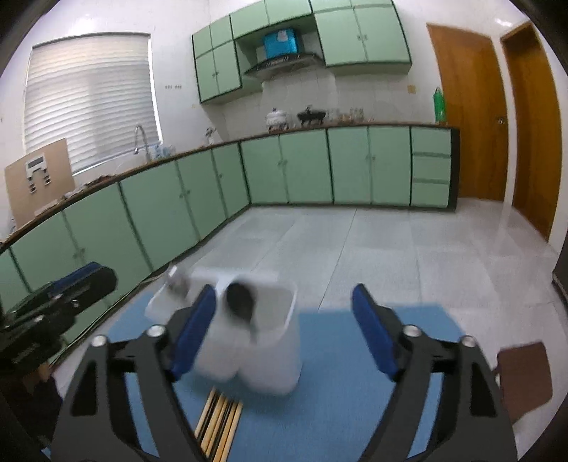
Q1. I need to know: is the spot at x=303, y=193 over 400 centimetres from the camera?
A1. No

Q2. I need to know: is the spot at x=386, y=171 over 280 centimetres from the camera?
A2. No

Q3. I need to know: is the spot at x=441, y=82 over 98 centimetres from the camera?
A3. Yes

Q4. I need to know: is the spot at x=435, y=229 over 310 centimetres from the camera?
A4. No

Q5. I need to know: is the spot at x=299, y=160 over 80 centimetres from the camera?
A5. Yes

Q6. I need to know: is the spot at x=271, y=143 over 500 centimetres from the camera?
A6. No

